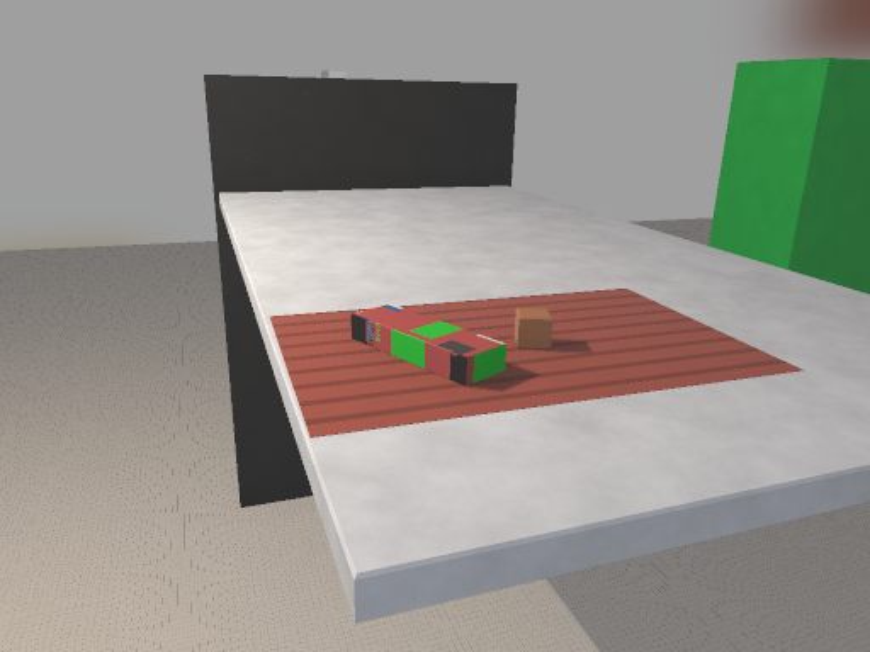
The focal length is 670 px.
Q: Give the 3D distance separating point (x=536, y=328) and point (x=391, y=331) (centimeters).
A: 13.1
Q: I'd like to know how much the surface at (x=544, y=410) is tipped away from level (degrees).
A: 1
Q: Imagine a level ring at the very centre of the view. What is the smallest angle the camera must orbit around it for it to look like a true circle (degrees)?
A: 71
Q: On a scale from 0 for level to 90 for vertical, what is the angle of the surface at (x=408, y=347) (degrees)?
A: 89
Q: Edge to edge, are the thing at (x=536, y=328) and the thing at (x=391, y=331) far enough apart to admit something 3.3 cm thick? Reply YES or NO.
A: YES
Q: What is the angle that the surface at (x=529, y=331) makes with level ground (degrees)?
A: 90
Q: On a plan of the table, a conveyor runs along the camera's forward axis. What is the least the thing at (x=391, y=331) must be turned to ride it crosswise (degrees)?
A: 46
